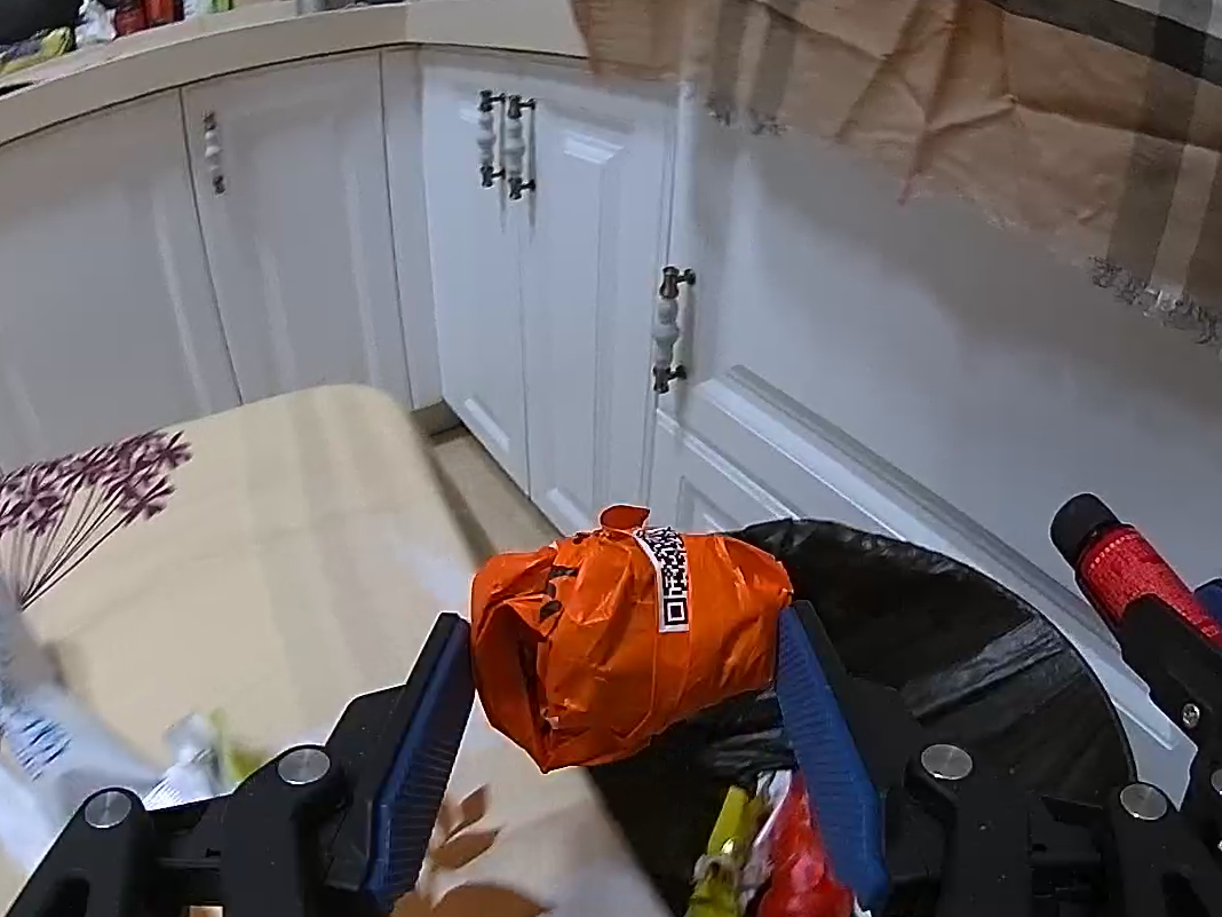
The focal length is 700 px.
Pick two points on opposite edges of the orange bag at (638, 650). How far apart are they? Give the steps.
Physical size ≈ 3.4 cm
Edges: (588, 533), (670, 722)
Size in pixels = √((670 − 588)² + (722 − 533)²) = 206 px
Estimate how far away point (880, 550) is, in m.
0.345
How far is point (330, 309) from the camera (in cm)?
102.4
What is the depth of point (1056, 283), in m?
0.319
